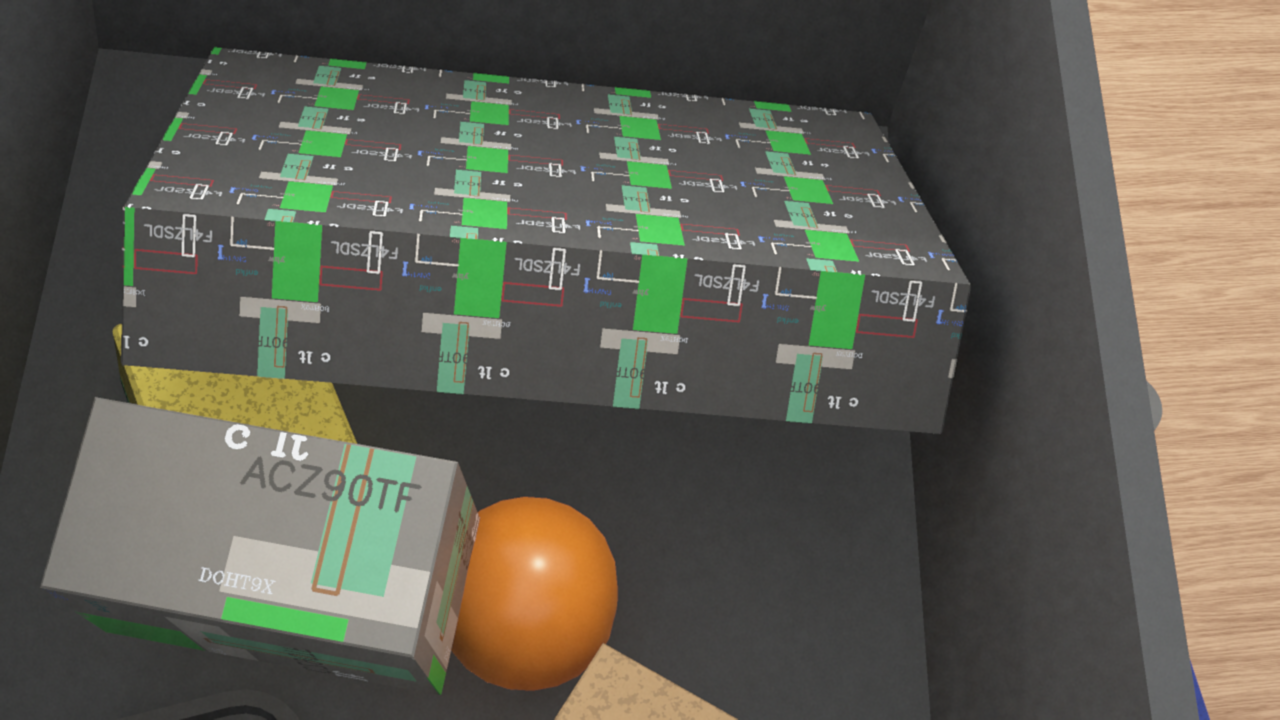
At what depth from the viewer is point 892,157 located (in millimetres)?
820

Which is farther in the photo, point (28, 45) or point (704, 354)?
point (28, 45)

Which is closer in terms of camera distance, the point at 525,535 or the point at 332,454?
the point at 332,454

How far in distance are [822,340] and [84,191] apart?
1.173 ft

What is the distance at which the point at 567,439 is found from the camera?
82.2 cm

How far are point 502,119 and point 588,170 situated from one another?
6.6cm

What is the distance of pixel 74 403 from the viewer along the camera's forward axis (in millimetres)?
801

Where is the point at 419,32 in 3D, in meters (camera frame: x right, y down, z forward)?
(-0.101, -0.150, 0.895)

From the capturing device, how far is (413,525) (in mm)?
639

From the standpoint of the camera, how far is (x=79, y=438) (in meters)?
0.79

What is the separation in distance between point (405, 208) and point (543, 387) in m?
0.08

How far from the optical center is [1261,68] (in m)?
2.31

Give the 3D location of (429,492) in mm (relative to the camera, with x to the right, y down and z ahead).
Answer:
(-69, 43, 642)

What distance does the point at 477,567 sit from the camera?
0.71 meters

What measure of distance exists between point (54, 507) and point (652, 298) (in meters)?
0.27

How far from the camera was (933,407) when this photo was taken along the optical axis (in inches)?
27.77

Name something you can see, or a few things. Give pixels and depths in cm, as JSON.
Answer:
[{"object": "box", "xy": [539, 245], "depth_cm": 67.2}]

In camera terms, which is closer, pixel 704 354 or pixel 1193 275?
pixel 704 354
